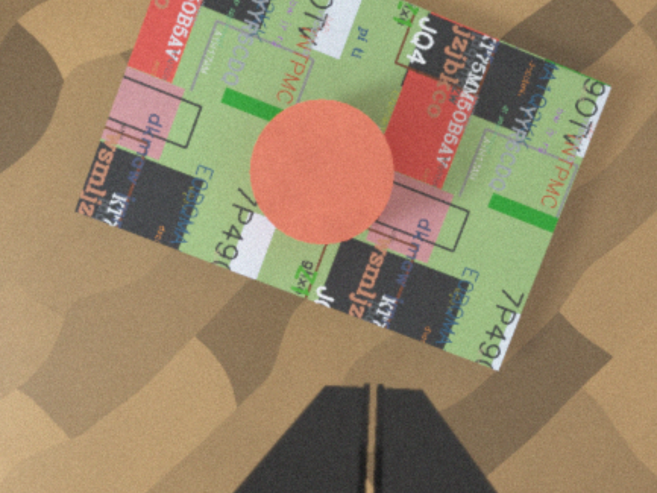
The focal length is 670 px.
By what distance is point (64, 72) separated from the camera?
12.41 inches

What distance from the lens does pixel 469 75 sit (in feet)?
0.994

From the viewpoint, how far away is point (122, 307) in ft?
1.047

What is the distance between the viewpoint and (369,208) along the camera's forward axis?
276mm

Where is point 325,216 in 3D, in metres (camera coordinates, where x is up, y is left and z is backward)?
(0.012, 0.001, -0.276)

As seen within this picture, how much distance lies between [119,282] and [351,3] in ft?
0.546

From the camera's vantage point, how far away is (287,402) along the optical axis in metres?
0.321

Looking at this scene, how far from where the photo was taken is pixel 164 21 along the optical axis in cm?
30.2

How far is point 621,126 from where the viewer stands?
31.6 cm

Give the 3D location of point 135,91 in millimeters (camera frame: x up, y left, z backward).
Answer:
(68, 85, -303)

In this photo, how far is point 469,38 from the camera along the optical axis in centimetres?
30.2

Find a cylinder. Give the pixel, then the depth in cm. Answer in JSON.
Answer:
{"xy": [322, 172], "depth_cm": 27.5}

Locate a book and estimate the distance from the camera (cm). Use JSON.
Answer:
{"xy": [383, 56], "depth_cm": 30.3}
